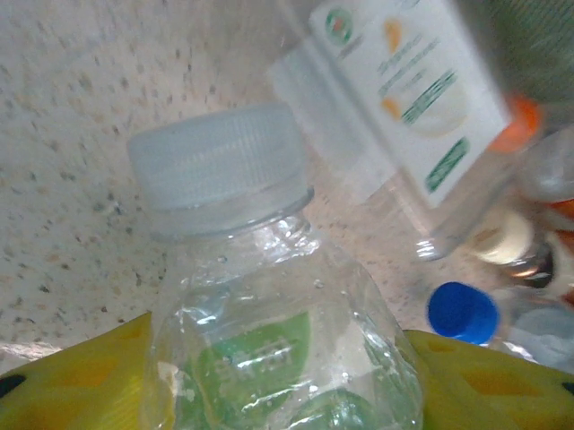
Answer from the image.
what depth is the white-label bottle located at (404, 90) at
In inches, please.

Looks like 5.3 inches.

If you stretched a string from the spot at (552, 176) straight to the spot at (206, 389), how long would it be? In inches, please.

8.4 inches

Can you tell how far the table located at (63, 134) is from the camera? In inches, please.

The table located at (63, 134) sits about 5.2 inches away.

How far is the blue cap located at (462, 312) from where the picture was taken? In inches, please.

Approximately 6.8 inches.

Estimate the real-world distance between the blue cap located at (462, 312) and the white-label bottle located at (404, 90). In inches, please.

My estimate is 4.4 inches.

